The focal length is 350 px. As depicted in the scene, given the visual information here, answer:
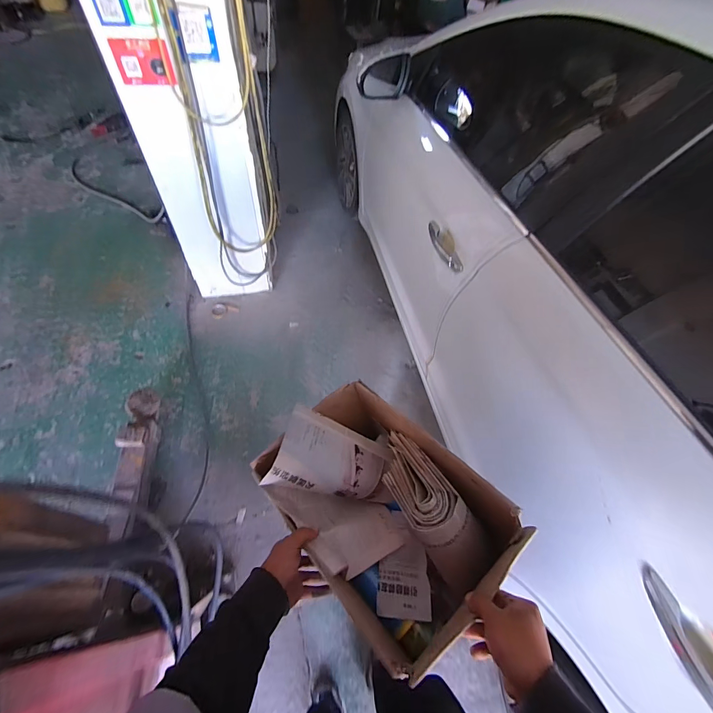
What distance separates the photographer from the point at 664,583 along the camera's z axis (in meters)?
0.58

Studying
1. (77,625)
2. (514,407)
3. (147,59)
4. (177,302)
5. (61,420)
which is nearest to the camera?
(77,625)

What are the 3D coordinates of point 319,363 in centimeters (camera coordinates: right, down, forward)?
(-18.4, 3.5, 179.2)

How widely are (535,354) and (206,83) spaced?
1.33 meters

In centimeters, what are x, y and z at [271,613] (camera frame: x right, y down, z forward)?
(-11.5, 34.6, 47.7)

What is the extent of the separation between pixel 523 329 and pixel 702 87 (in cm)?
51.1

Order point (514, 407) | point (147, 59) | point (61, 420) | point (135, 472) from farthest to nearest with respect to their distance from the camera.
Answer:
point (61, 420) > point (135, 472) > point (147, 59) > point (514, 407)

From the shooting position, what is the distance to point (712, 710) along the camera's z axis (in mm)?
510

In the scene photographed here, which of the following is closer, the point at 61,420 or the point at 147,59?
the point at 147,59

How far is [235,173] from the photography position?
144.3 cm

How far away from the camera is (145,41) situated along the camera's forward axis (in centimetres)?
107.7

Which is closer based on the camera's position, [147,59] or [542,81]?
[147,59]

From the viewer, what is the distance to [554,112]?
1430 mm

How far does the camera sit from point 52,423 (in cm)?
158.6

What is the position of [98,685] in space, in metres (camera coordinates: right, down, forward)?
(-0.444, 0.565, 0.610)

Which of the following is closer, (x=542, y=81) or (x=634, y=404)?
(x=634, y=404)

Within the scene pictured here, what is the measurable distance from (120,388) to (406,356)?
1.38 meters

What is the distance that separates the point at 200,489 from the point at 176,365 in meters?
0.65

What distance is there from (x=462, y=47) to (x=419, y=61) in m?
0.49

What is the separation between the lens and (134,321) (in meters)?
1.90

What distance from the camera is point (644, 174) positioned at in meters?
0.69

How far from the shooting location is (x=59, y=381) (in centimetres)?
170.1

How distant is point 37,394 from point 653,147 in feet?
7.75
